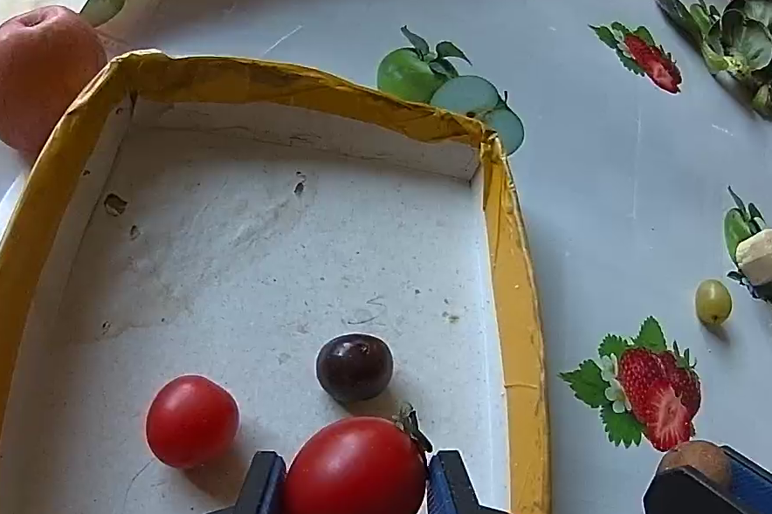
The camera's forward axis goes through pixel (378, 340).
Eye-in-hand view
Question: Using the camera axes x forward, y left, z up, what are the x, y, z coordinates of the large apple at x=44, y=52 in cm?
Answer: 19.0, 14.0, 12.5

